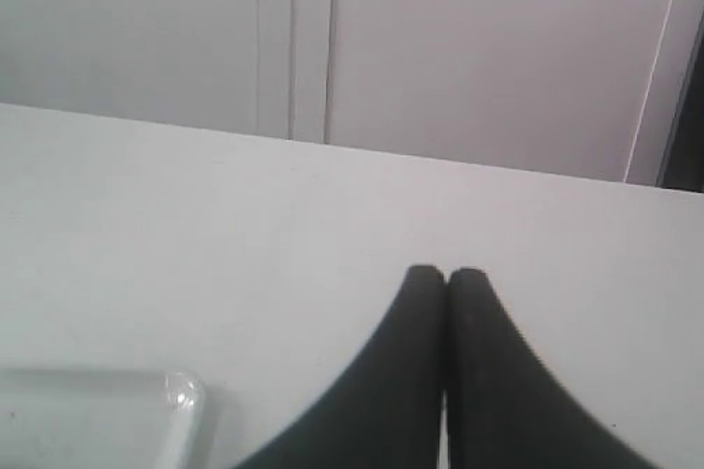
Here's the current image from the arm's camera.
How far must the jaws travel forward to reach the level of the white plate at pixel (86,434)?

Approx. 21.2 cm

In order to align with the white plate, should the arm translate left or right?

Left

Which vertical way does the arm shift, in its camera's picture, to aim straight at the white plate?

Down

